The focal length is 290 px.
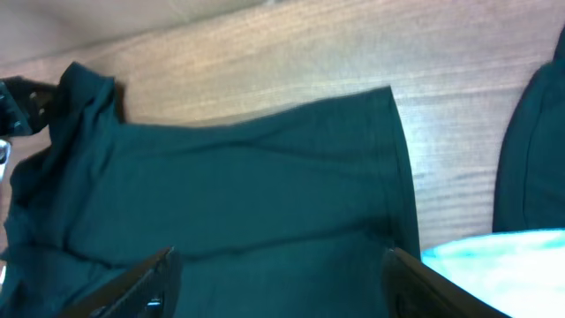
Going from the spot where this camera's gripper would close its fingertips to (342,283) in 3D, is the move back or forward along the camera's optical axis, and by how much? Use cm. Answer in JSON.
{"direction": "forward", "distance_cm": 22.4}

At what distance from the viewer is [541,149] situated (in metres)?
0.282

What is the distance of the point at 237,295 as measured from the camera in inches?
13.80

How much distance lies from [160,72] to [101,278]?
12.32 inches

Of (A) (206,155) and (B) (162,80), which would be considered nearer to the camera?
(A) (206,155)

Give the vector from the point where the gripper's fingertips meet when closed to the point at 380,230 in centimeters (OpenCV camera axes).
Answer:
(11.2, 4.5, 22.2)

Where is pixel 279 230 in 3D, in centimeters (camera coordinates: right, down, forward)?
(-0.1, 8.9, 34.9)

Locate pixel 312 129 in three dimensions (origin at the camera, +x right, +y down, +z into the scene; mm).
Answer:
(41, -35, 358)

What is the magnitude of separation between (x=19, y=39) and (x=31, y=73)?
0.249 ft

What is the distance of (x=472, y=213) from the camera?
29.6 centimetres

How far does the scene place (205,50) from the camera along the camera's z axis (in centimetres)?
42.4

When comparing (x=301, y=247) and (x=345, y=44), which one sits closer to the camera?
(x=301, y=247)

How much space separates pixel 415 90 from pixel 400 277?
30.1 centimetres

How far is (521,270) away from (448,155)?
0.415 feet

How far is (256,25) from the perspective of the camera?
15.96 inches

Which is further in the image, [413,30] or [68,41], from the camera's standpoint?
[68,41]

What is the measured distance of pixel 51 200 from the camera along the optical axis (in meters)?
0.440

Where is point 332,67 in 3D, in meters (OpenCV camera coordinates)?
(0.067, -0.115, 0.364)

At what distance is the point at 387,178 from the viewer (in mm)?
324

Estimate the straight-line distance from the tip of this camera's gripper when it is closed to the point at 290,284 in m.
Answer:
0.266

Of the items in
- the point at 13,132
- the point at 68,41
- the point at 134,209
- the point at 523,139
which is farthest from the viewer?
the point at 68,41

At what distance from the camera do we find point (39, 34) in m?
0.463

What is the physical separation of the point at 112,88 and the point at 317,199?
1.162 feet

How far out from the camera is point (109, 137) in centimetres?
44.7

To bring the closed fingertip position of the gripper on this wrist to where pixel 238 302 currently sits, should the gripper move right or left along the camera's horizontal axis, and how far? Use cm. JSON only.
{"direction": "left", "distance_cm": 5.0}

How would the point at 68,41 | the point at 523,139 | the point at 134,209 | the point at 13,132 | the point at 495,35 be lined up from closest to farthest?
1. the point at 523,139
2. the point at 495,35
3. the point at 13,132
4. the point at 134,209
5. the point at 68,41

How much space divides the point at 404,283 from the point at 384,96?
296mm
